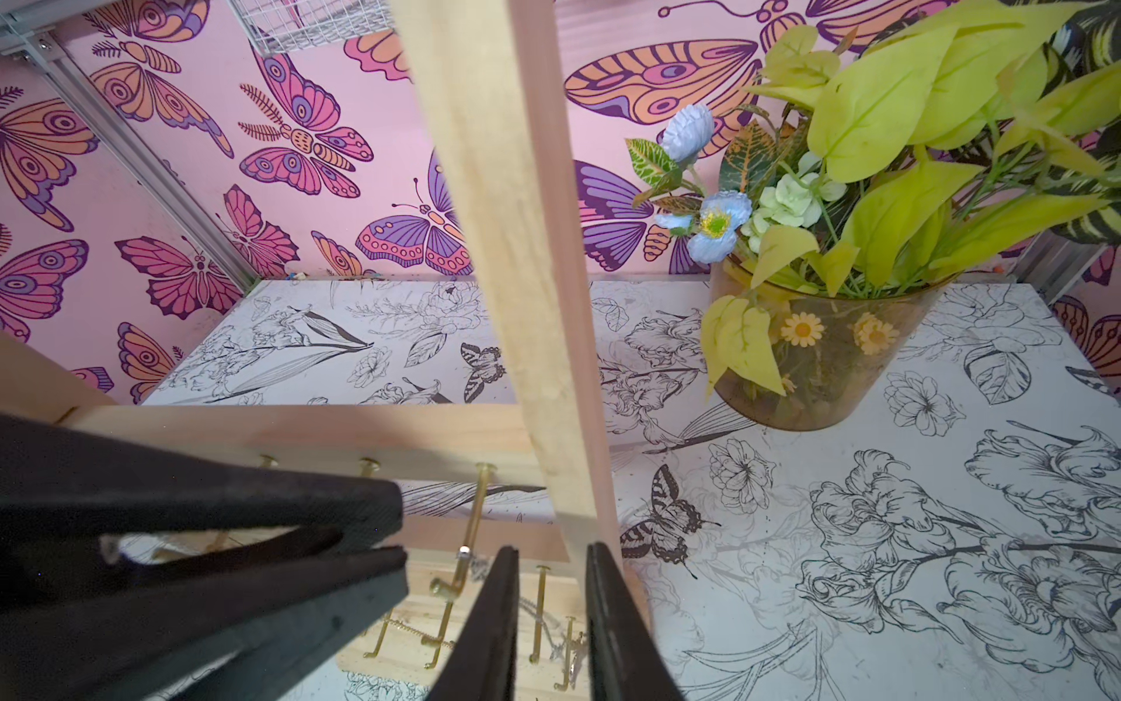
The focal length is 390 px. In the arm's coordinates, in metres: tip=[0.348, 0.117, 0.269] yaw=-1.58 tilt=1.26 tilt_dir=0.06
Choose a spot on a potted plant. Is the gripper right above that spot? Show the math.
Potted plant: pixel (920, 159)
Where the gripper would land: (630, 698)
Gap right in the image ≈ 0.220 m
Gap up in the image ≈ 0.214 m
Image right, in the arm's axes = (cos(yaw), sin(yaw)) = (cos(-1.58), sin(-1.58)) = (-0.009, -1.000)
Image up, in the arm's axes = (-sin(yaw), cos(yaw)) = (1.000, -0.009)
Move = gap right × image right + gap up × image up = 0.220 × (-0.009, -1.000) + 0.214 × (1.000, -0.009) = (0.212, -0.222) m
Target = tip + move = (0.348, 0.117) + (0.212, -0.222) = (0.560, -0.105) m
Length of the move = √(0.212² + (-0.222)²) = 0.307 m
Lined up (within 0.02 m)? 0.307 ≥ 0.02, so no
